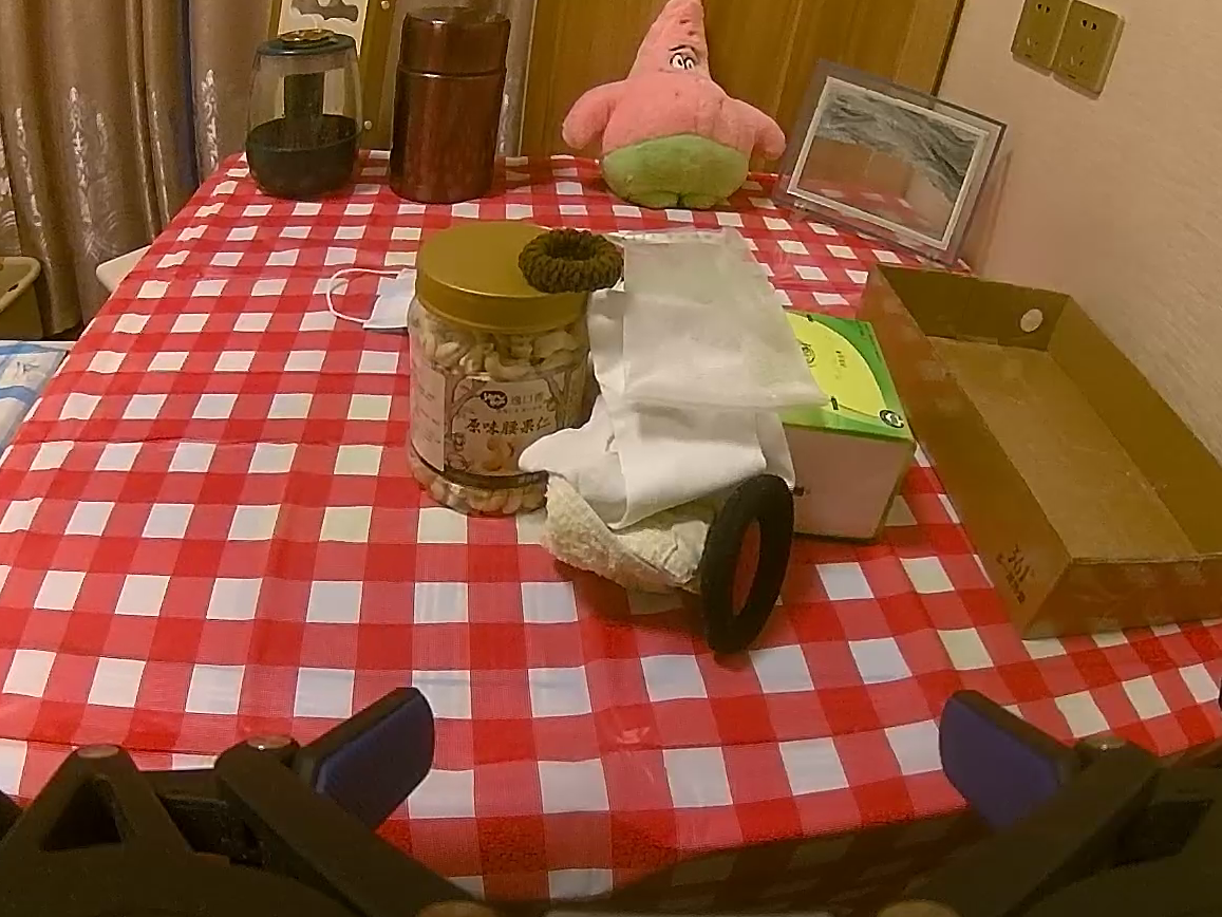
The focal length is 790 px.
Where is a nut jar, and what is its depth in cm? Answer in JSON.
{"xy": [500, 353], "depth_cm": 37.0}
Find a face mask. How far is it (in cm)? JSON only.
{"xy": [389, 315], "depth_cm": 55.3}
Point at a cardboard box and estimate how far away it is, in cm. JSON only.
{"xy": [1098, 516], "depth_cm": 51.5}
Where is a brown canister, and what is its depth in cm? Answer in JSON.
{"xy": [453, 53], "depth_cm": 63.1}
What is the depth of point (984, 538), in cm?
45.4
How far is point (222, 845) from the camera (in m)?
0.078
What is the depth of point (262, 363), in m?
0.488
